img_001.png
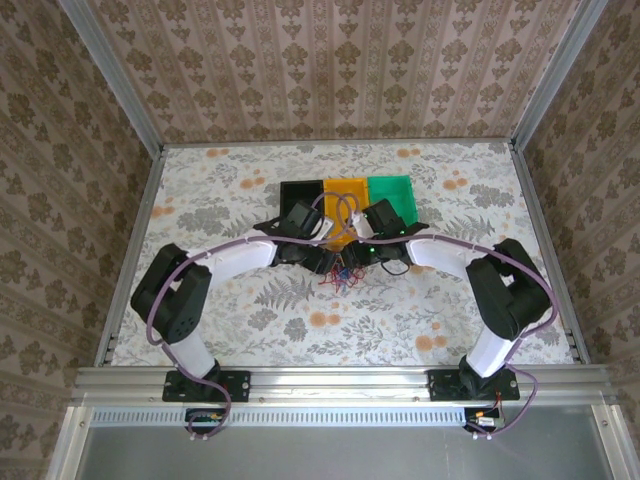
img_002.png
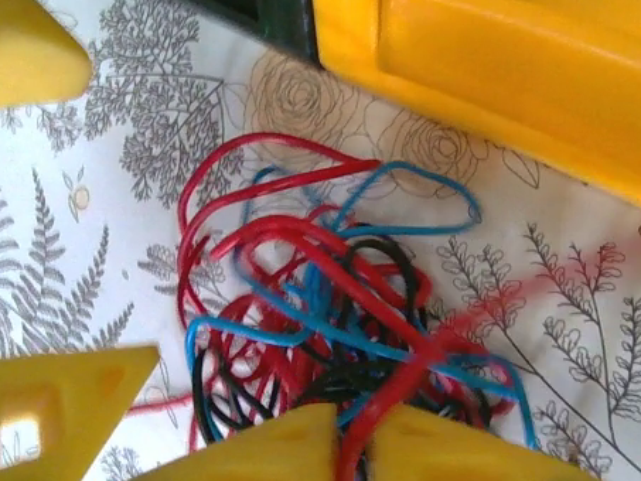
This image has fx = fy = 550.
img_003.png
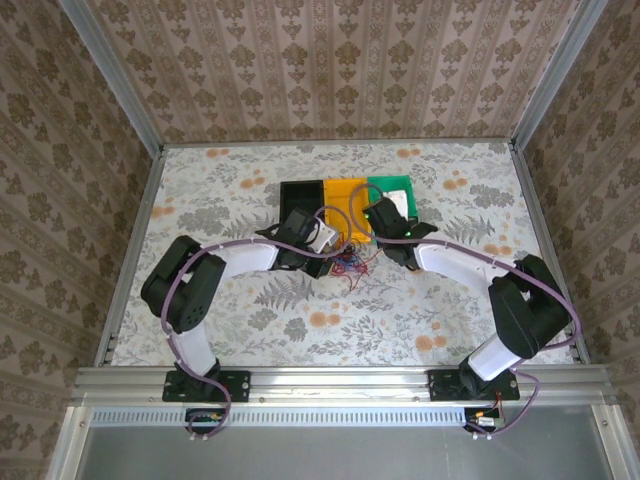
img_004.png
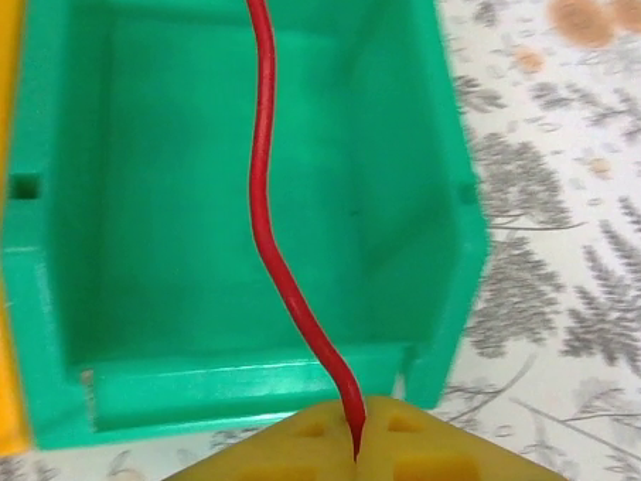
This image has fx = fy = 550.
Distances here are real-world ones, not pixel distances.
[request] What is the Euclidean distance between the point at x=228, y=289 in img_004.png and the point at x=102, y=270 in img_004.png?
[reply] 4.5 centimetres
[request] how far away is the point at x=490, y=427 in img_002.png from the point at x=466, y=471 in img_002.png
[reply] 6.4 centimetres
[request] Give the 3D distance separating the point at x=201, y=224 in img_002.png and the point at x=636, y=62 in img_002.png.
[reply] 12.4 centimetres
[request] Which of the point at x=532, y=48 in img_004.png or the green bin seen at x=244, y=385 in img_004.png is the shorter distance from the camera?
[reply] the green bin seen at x=244, y=385 in img_004.png
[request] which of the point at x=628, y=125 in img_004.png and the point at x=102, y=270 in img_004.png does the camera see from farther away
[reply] the point at x=628, y=125 in img_004.png
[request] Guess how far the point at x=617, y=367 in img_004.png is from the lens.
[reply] 23.4 centimetres
